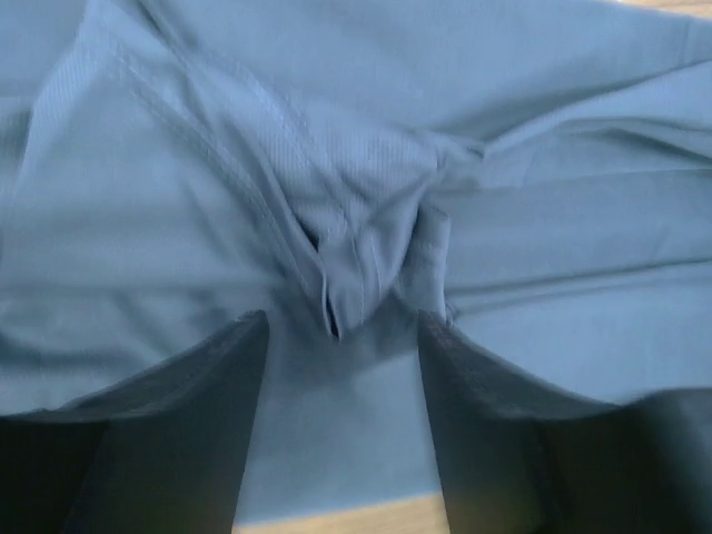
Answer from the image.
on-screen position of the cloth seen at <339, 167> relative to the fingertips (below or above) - above
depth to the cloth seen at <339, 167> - 16.8cm
